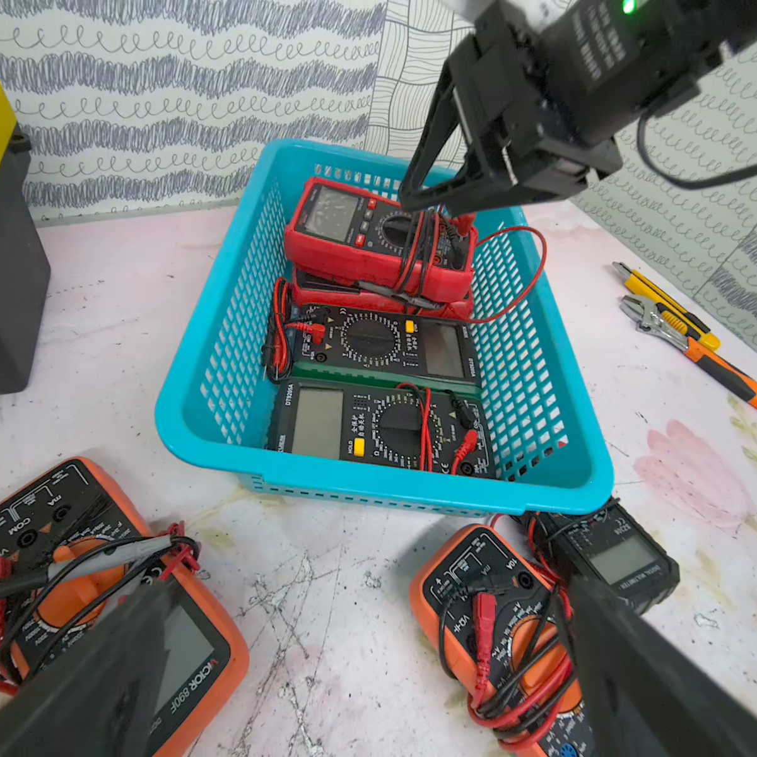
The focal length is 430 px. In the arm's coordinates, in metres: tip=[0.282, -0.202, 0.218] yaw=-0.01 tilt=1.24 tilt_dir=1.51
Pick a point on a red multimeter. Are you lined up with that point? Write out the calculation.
Red multimeter: pixel (363, 236)
Where the gripper would land if it went straight down: (317, 725)
Offset right in the picture ≈ 0.008 m
Offset up in the picture ≈ 0.313 m
Picture right, in the arm's axes = (cos(yaw), sin(yaw)) = (cos(-0.01), sin(-0.01)) = (1.000, -0.010)
Picture up, in the arm's axes = (-sin(yaw), cos(yaw)) = (0.010, 1.000)
Move = offset right * picture right + offset up * picture up = 0.008 * (1.000, -0.010) + 0.313 * (0.010, 1.000) = (0.011, 0.313) m
New position = tip + move = (0.282, -0.202) + (0.011, 0.313) = (0.293, 0.111) m
Distance to move = sqrt(0.011^2 + 0.313^2) = 0.313 m
Lined up (within 0.02 m)? 0.313 >= 0.02, so no
